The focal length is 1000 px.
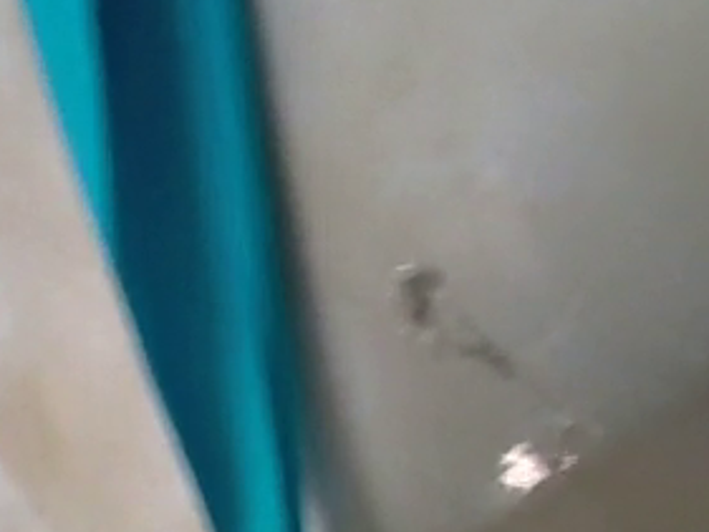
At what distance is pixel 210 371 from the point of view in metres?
0.094

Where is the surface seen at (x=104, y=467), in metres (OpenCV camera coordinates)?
(-0.032, 0.026, 0.122)

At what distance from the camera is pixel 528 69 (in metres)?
0.073

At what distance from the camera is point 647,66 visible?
0.220ft

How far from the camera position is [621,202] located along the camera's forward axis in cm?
7.0

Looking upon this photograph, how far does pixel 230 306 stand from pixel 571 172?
1.35 inches

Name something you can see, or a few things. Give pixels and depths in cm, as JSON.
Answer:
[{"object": "paper", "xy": [182, 187], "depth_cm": 9.3}]

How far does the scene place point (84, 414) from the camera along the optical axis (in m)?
0.123

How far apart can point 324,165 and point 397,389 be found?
2.0cm

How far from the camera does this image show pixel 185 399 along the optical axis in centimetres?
9.5

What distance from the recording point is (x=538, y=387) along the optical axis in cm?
7.6

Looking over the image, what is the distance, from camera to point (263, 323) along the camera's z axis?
0.296ft

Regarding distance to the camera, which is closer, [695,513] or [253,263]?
[695,513]

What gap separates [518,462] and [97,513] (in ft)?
0.224

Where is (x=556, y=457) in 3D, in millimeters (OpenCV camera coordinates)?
(15, 15, 76)

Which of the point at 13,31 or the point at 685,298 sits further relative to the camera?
the point at 13,31

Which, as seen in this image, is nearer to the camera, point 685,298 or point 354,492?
point 685,298

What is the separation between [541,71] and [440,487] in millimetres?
35
